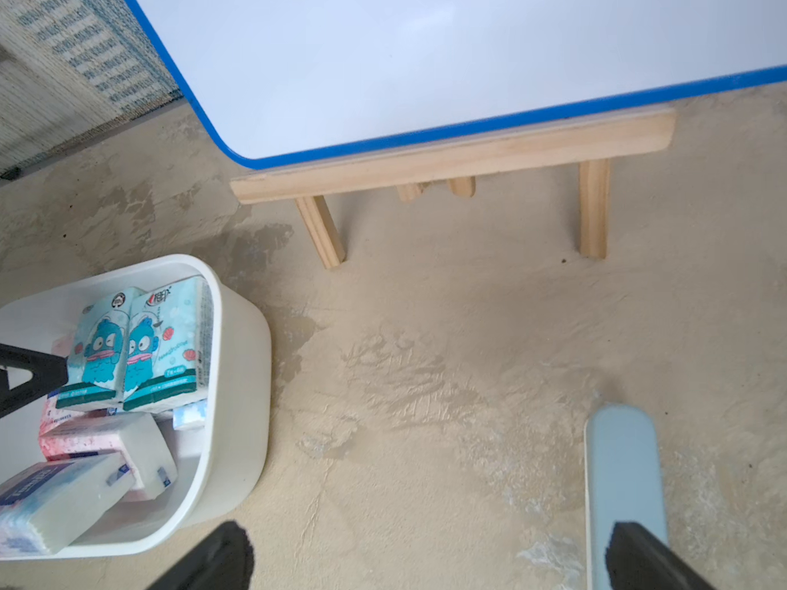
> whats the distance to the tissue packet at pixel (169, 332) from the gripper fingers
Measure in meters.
Around 0.227 m.
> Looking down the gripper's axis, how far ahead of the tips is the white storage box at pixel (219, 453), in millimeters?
Around 101 mm.
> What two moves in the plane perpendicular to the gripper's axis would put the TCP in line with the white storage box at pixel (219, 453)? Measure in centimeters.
Left 11.9 cm, down 6.9 cm.
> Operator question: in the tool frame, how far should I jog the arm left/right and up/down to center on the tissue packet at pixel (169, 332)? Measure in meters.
Left 0.166 m, down 0.024 m.
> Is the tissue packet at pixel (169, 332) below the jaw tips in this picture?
No.
